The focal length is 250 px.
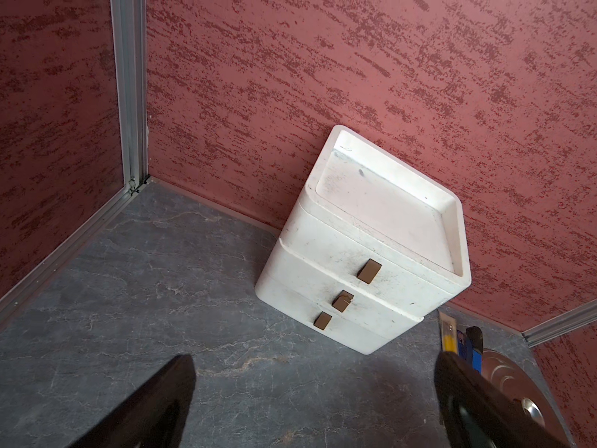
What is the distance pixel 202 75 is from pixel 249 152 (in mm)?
145

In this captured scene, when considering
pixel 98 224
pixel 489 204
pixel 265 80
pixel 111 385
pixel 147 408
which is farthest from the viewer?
pixel 489 204

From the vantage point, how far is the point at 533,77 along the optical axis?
0.356 meters

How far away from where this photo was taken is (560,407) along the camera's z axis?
64.8cm

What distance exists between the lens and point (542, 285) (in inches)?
24.75

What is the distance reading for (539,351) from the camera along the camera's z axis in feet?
2.400

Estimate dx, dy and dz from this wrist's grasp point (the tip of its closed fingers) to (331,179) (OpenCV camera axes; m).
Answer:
(0.046, -0.115, 0.292)

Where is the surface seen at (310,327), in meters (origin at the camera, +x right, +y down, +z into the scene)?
(0.024, 0.186, 0.485)

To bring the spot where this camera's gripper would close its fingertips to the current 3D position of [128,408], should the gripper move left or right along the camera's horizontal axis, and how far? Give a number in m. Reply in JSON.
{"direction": "left", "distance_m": 0.052}

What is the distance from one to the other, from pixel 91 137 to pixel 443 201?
61.7 cm

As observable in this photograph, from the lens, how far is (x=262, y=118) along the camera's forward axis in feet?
1.546

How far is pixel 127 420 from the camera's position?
6.8 cm

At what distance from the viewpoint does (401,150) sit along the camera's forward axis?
46.2cm

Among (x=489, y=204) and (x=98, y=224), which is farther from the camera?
(x=489, y=204)

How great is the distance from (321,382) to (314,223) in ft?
0.896

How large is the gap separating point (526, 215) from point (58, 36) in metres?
0.820

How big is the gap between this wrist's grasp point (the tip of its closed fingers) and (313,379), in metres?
0.391

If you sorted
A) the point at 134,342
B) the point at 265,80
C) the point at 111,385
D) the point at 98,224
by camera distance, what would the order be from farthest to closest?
the point at 98,224, the point at 265,80, the point at 134,342, the point at 111,385

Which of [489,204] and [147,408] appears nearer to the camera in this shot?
[147,408]

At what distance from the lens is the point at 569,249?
0.544 metres

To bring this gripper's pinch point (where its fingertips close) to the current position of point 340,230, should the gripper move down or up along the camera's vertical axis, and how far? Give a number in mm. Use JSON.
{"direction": "up", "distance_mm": 42}

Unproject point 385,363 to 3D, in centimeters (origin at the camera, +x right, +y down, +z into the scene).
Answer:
(17.9, 26.3, 50.0)

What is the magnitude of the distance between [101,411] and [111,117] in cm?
41.8

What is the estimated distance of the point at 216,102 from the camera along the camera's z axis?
18.43 inches

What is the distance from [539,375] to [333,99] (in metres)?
0.867

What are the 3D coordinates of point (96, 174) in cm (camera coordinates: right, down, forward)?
(-36.3, -8.5, 48.0)

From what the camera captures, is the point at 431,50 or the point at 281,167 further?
the point at 281,167
